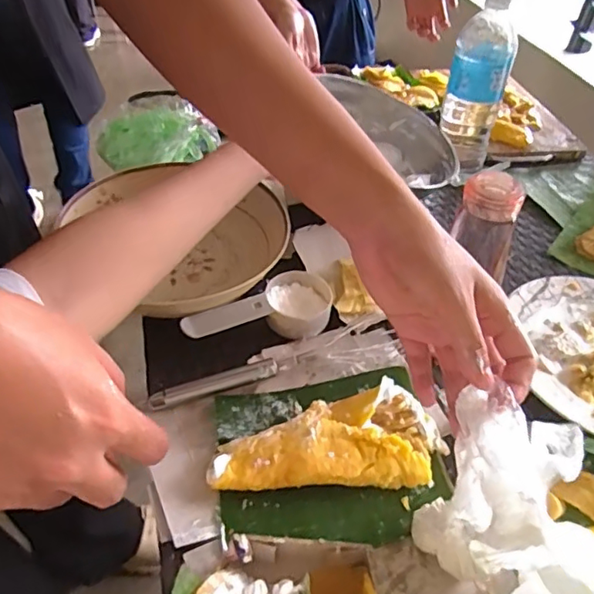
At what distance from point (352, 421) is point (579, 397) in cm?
22.8

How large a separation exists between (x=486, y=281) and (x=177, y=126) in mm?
588

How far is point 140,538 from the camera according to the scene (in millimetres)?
1077

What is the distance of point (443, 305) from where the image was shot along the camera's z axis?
30.5 cm

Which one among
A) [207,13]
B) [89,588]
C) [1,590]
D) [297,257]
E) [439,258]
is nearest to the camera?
[439,258]

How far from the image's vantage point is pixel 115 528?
3.441ft

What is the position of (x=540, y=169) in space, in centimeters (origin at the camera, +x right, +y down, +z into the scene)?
(38.6, -20.3, 86.4)

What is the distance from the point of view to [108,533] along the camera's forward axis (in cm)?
104.3

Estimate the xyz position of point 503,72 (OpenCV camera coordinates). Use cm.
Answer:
(27.1, -29.5, 70.7)

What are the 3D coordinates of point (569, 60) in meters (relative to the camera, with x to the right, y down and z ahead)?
(0.959, -0.832, 1.889)

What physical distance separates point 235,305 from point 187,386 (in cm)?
9.9

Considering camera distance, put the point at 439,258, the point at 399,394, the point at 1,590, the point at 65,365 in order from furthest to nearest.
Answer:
the point at 1,590 → the point at 399,394 → the point at 439,258 → the point at 65,365

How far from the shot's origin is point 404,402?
50.8 cm

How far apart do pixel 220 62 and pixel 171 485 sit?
32.3cm

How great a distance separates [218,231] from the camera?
2.212 feet

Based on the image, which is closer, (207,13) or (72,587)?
(207,13)

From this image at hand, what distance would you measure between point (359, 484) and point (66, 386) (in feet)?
0.971

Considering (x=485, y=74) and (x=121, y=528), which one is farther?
(x=121, y=528)

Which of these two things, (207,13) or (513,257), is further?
(513,257)

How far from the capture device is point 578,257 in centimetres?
71.2

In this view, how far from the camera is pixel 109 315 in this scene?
418mm

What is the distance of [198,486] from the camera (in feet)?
1.491

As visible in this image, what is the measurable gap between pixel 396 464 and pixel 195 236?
0.829ft
